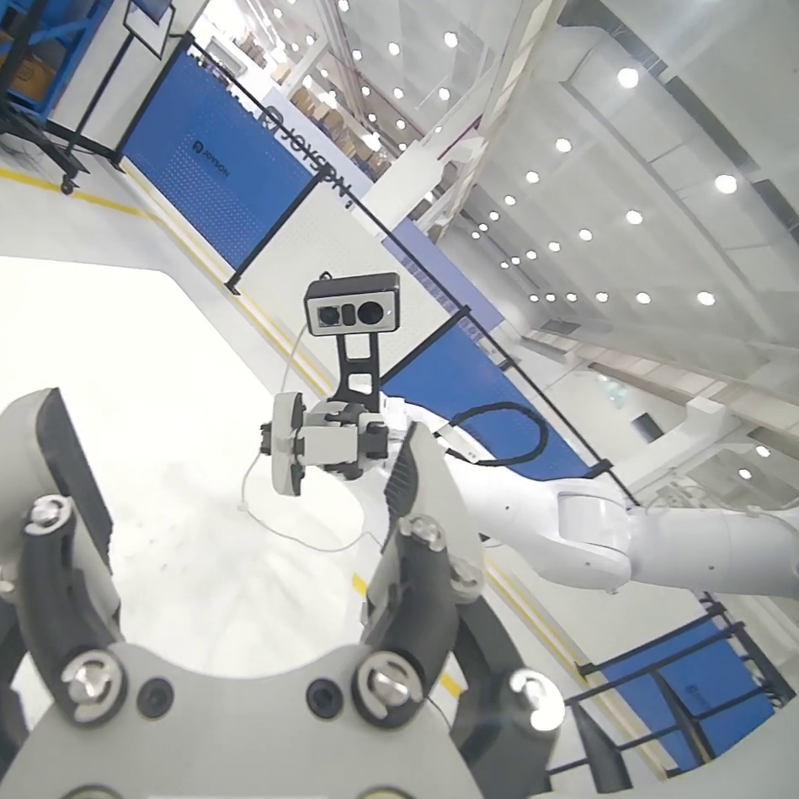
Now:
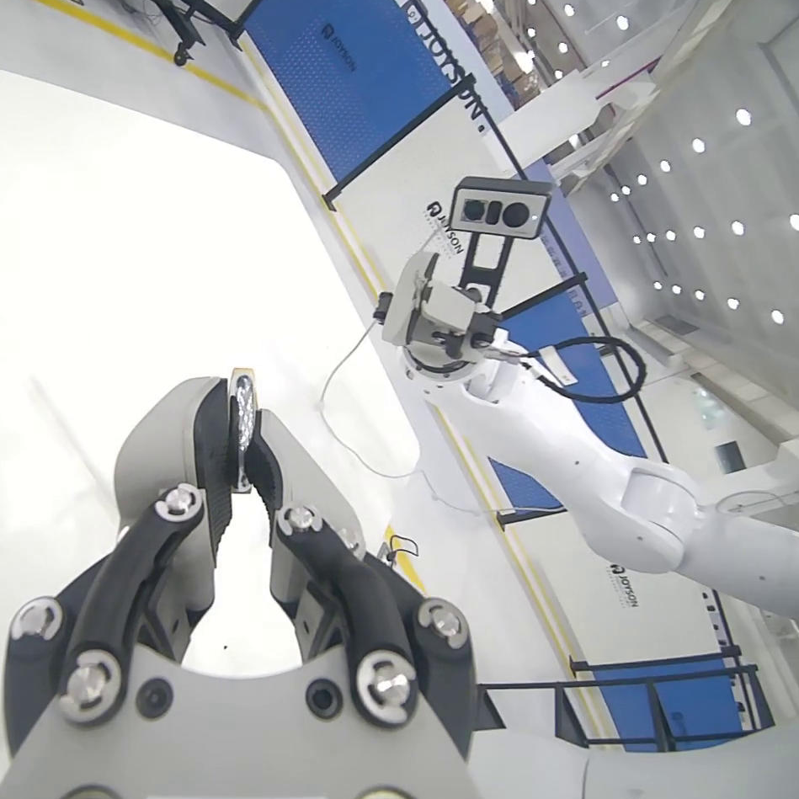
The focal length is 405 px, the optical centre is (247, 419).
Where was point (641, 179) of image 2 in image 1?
[493, 215]
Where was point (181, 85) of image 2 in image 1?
[71, 212]
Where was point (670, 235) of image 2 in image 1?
[531, 254]
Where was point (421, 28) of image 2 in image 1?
[278, 133]
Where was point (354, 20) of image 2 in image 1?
[218, 134]
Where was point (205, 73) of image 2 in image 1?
[93, 197]
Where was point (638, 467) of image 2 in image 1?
[562, 490]
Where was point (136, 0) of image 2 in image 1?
[16, 142]
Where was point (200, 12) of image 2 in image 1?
[80, 145]
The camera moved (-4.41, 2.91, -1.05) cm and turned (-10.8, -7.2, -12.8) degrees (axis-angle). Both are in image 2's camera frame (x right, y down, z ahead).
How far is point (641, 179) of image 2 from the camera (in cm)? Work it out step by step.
Match in image 1: (493, 215)
Lens distortion: too large to triangulate
Depth: about 364.8 cm
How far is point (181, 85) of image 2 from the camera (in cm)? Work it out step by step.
Match in image 1: (71, 212)
Lens distortion: too large to triangulate
Depth: about 204.2 cm
